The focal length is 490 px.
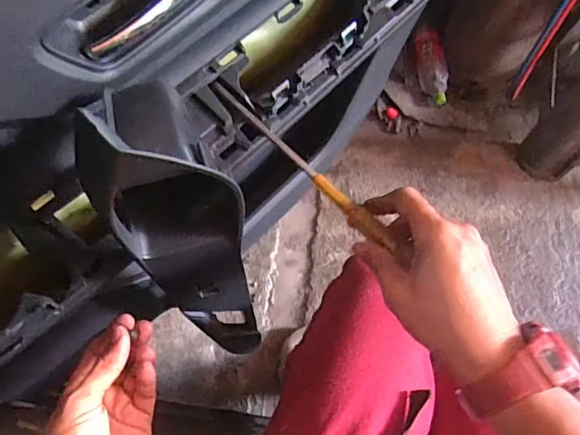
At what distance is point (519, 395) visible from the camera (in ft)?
1.012

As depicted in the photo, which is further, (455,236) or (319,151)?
(319,151)

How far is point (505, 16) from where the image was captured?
124.2 cm

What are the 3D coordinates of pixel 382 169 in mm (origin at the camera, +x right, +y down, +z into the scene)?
(265, -138, 1395)

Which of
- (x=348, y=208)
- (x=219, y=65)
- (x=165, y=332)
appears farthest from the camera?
(x=165, y=332)

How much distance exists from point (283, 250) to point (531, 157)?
81.4 centimetres

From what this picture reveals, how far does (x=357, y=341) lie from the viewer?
1.710 ft

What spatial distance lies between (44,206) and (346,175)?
3.342 feet

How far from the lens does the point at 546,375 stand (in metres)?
0.310

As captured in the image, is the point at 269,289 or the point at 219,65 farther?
the point at 269,289

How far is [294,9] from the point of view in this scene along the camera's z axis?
488 millimetres

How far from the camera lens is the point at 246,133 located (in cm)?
47.7

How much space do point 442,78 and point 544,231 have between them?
525mm

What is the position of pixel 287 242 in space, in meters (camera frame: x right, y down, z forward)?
(-0.006, 0.067, 1.297)

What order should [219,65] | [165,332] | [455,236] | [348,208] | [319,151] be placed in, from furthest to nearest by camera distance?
[165,332], [319,151], [219,65], [348,208], [455,236]

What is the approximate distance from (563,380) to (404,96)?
1.259 m

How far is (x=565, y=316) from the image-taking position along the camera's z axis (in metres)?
1.239

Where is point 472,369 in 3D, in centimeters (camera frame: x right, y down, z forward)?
(12.2, 10.1, 32.6)

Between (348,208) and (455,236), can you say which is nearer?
(455,236)

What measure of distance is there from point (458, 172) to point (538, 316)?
0.436 m

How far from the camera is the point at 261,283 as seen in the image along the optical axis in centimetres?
124.1

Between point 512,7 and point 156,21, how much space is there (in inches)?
45.51

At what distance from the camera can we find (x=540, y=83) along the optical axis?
1.391 metres
